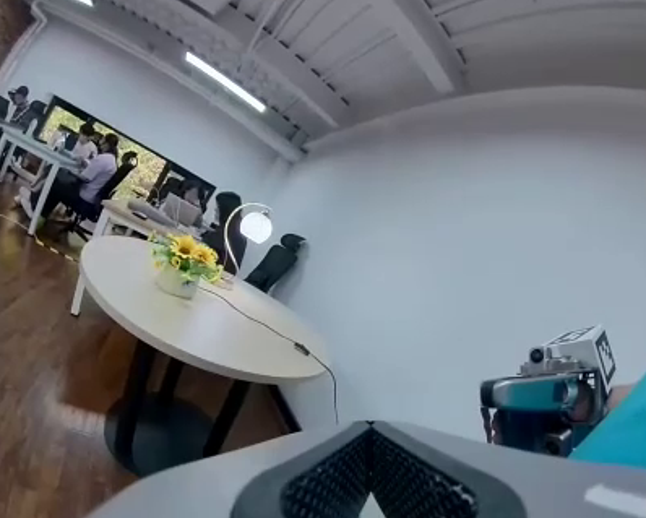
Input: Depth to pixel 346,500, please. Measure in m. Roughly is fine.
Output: 0.07 meters
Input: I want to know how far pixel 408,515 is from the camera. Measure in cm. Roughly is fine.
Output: 5 centimeters
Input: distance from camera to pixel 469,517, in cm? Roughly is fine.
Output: 3 centimeters
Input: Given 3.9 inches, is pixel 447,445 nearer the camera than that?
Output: yep
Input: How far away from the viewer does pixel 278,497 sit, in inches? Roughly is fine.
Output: 2 inches
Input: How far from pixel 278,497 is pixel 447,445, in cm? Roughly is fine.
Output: 6 centimeters
